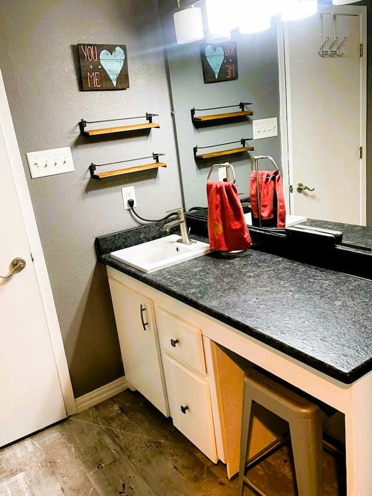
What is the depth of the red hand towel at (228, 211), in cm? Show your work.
Edge pixels: (226, 181), (230, 251)
True span ≈ 31.1 cm
Span in pixels = √((230 − 226)² + (251 − 181)²) = 70 px
Focal length ≈ 410 px
Depth = focal length × true span / span in pixels = 410 × 31.1 / 70 = 182.2 cm
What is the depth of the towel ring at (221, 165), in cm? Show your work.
Edge pixels: (207, 177), (235, 177)
True span ≈ 13.7 cm
Span in pixels = 235 − 207 = 28 px
Depth = focal length × true span / span in pixels = 410 × 13.7 / 28 = 200.6 cm
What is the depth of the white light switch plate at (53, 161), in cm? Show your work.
Edge pixels: (28, 166), (72, 158)
True span ≈ 21.1 cm
Span in pixels = √((72 − 28)² + (166 − 158)²) = 45 px
Depth = focal length × true span / span in pixels = 410 × 21.1 / 45 = 192.2 cm
